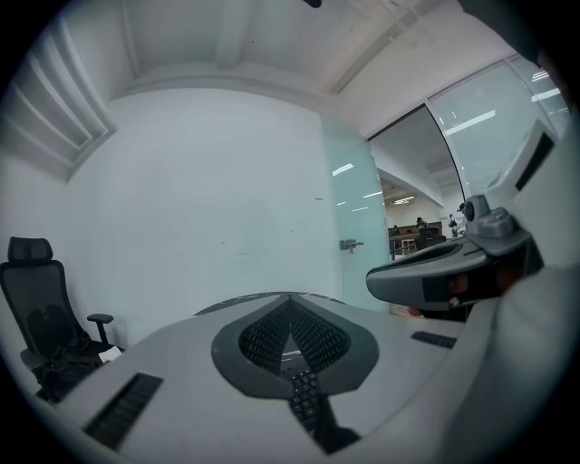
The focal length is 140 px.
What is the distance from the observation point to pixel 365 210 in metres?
1.32

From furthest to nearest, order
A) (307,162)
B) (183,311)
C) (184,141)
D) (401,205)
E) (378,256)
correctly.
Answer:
(401,205)
(378,256)
(307,162)
(184,141)
(183,311)

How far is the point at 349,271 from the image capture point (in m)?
1.12

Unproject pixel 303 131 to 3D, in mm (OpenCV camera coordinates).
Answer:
(141, -952, 1161)

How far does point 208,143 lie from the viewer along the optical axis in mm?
834

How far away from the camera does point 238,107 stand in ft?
3.09

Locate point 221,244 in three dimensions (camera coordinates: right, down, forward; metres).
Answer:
(-0.429, 0.093, 0.823)

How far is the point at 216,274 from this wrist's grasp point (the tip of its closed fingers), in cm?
85.4

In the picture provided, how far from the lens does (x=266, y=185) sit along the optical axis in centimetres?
97.8

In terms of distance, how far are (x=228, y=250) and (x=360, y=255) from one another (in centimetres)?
112.3

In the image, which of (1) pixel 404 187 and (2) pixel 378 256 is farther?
(1) pixel 404 187

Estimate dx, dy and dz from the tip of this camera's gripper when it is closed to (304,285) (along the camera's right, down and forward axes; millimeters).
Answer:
(115, 365, 877)

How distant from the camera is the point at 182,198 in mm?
751

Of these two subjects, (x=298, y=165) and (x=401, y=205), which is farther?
(x=401, y=205)

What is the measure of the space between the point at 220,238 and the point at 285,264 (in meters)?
0.47

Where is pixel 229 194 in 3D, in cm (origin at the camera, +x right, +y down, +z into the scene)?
(-39.9, -24.0, 87.2)

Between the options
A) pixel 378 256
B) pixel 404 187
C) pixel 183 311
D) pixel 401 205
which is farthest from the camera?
pixel 401 205

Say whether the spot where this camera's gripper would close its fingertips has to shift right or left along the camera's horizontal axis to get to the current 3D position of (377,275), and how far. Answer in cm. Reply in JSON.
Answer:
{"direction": "right", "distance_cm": 6.4}

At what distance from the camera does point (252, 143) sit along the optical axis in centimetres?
96.3

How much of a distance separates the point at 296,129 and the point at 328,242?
1101 millimetres

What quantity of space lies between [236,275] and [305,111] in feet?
5.62

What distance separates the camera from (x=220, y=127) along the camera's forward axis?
0.87 metres

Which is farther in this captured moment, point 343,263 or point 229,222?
point 343,263

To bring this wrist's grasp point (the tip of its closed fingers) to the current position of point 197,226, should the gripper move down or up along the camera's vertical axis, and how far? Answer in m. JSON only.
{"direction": "up", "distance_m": 0.076}

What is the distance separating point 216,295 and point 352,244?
1.03 m

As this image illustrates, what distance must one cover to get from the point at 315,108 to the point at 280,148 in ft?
2.82

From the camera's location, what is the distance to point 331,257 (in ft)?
3.61
